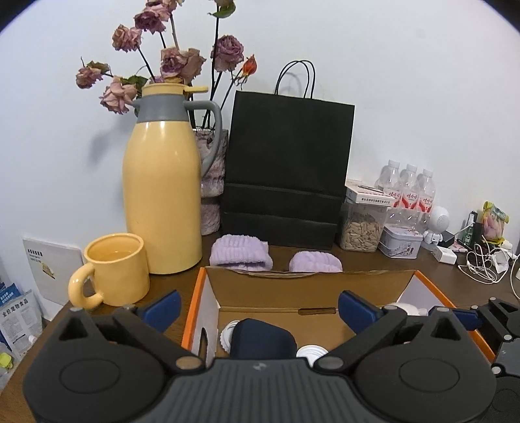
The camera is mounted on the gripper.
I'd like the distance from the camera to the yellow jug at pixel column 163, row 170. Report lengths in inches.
13.0
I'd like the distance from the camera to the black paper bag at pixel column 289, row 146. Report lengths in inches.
18.5
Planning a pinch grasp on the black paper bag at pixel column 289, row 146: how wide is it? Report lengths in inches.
10.0
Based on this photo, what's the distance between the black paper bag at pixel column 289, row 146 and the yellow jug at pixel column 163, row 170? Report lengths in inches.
10.3
